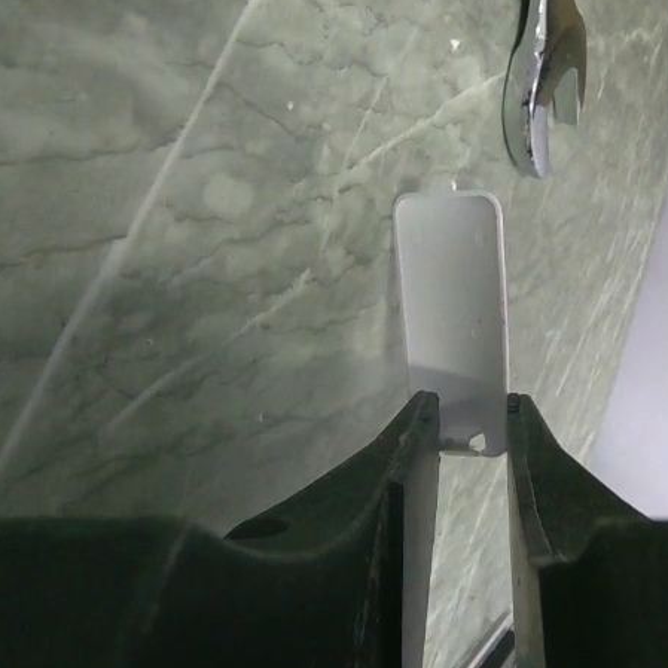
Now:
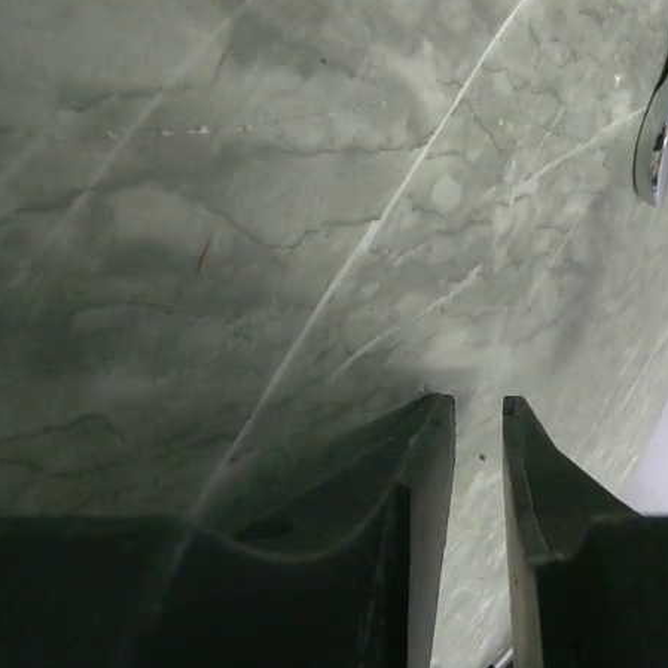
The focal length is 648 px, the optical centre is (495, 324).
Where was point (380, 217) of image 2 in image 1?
[126, 235]
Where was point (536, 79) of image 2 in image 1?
[331, 51]
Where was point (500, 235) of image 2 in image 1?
[330, 234]
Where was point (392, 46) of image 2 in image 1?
[72, 24]
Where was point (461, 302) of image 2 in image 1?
[293, 315]
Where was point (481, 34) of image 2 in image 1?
[224, 2]
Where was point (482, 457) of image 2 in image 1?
hidden
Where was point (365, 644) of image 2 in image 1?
on the gripper
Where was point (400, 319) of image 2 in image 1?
[201, 346]
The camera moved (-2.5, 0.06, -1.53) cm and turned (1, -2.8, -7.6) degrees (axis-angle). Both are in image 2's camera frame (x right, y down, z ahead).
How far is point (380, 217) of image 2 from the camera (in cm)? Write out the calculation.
In image 1: (126, 235)
Lens distortion: small
Without the rotation = (126, 235) rotated by (-1, 2.8, 7.6) degrees = (181, 204)
Disparity in x = 181 - 380 = -199 px
Pixels from centre = 181 - 495 = -314 px
Depth = (focal length * move right - pixels from centre * move ahead) / disparity = (648 * (-2.5) - (-314) * (-1.53)) / (-199) = (-1620 - 480.42) / (-199) = -2100.42 / (-199) = 10.6 cm
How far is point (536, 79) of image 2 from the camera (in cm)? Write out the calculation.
In image 1: (331, 51)
Lens distortion: small
Without the rotation = (331, 51) rotated by (-1, 2.8, 7.6) degrees = (401, 50)
Disparity in x = 401 - 536 = -135 px
Pixels from centre = 401 - 495 = -94 px
Depth = (focal length * move right - pixels from centre * move ahead) / disparity = (648 * (-2.5) - (-94) * (-1.53)) / (-135) = (-1620 - 143.82) / (-135) = -1763.82 / (-135) = 13.1 cm
